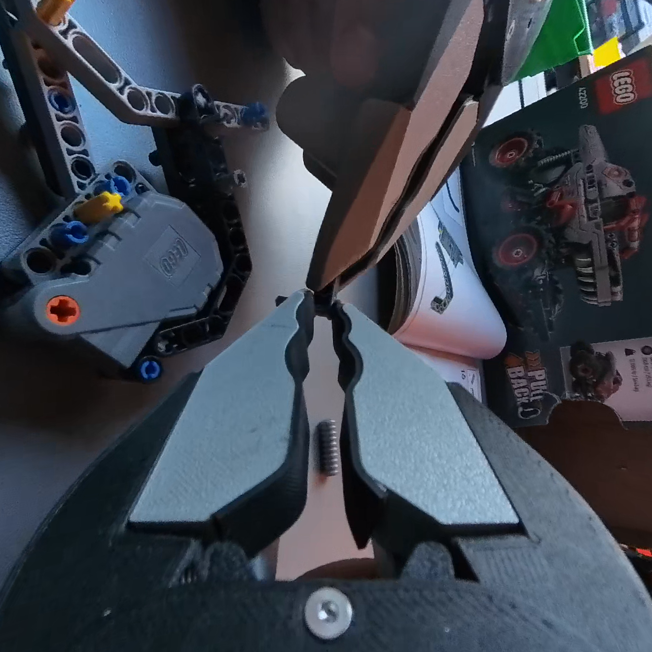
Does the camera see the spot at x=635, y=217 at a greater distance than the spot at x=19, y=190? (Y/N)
Y.
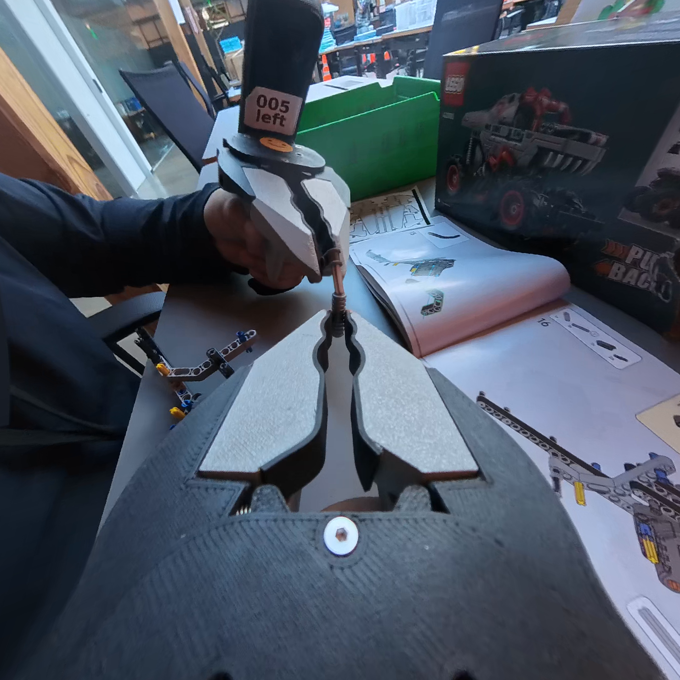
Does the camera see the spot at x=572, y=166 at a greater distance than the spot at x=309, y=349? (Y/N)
Y.
